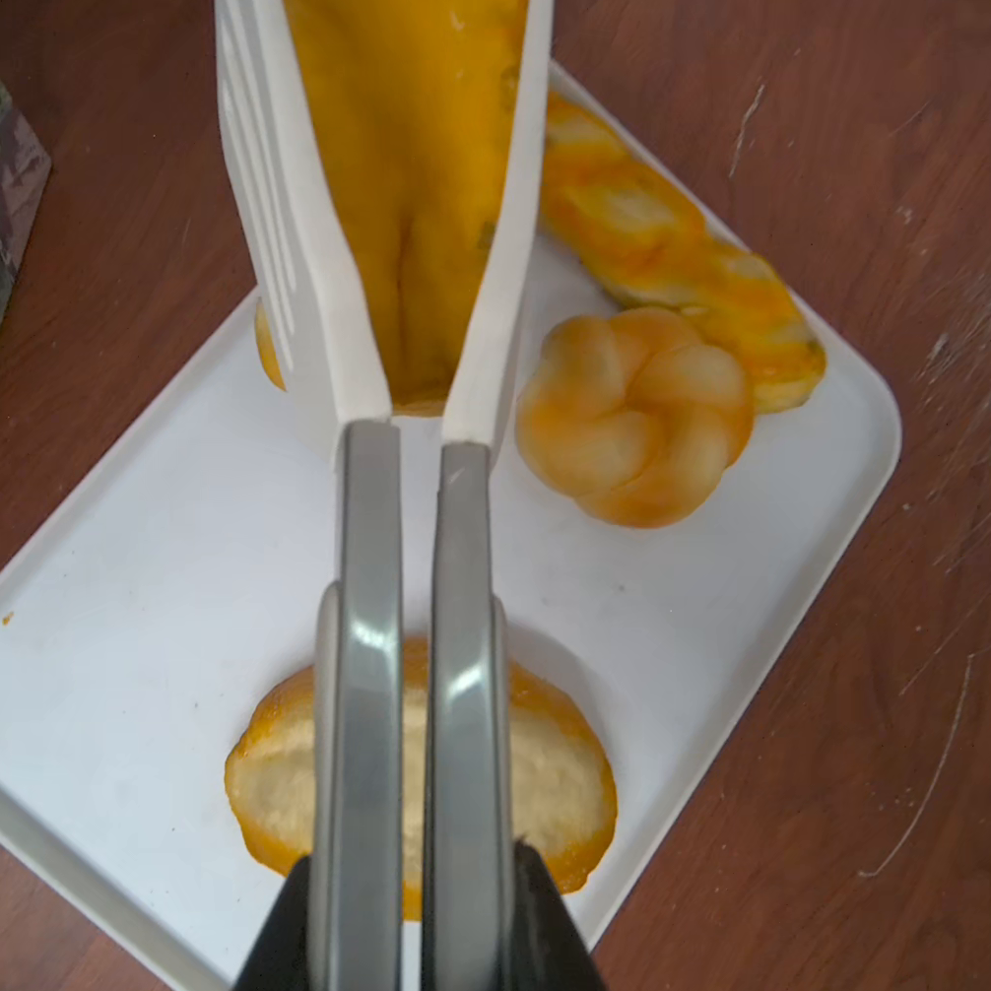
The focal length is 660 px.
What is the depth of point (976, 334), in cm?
33.6
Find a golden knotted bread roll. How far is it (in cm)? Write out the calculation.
Pixel: (633, 404)
Edges: (543, 347), (720, 478)
Size in pixels = sqrt((720 - 543)^2 + (478 - 347)^2) = 220 px
Actual size: about 8.7 cm
Depth = focal length * actual size / size in pixels = 660 * 8.7 / 220 = 26.1 cm
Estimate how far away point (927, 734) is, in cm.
31.4
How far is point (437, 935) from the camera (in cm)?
6.8
